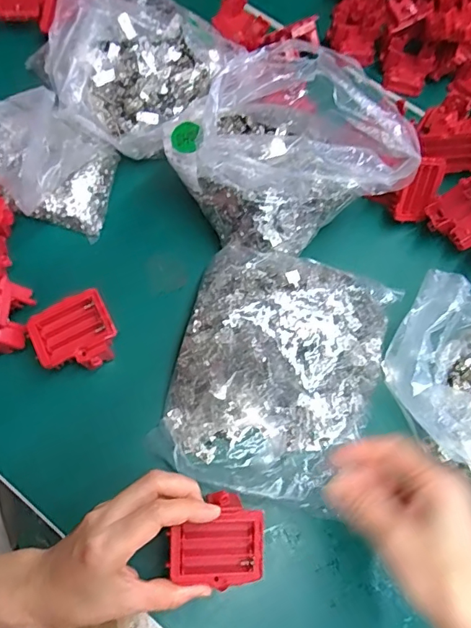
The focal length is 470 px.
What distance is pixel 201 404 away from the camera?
0.405 metres

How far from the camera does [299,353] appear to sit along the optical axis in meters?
0.410

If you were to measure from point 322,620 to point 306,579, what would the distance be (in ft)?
0.103

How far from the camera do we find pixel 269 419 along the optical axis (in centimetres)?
40.9

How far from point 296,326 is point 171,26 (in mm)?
353

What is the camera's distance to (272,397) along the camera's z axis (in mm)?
411

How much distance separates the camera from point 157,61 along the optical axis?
516 mm

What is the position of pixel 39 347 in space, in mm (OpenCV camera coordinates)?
(-164, 28, 393)

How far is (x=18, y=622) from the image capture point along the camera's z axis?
0.315 m

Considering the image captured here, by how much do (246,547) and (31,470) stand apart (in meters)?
0.188

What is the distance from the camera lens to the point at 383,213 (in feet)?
1.720

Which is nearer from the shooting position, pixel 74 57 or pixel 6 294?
pixel 6 294

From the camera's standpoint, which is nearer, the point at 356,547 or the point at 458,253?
the point at 356,547

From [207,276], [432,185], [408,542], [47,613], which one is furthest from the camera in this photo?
[432,185]

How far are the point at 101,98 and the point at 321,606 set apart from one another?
0.521m

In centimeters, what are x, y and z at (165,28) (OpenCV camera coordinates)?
(-7.5, -30.5, 50.4)

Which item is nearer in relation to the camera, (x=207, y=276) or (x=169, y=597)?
(x=169, y=597)

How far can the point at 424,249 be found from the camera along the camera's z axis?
1.675 ft

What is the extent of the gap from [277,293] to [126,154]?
0.749 ft

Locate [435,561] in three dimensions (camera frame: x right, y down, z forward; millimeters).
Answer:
(112, 139, 265)

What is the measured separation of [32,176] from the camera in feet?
1.299

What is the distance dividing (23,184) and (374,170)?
0.298m

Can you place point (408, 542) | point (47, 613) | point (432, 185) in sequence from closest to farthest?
point (408, 542)
point (47, 613)
point (432, 185)
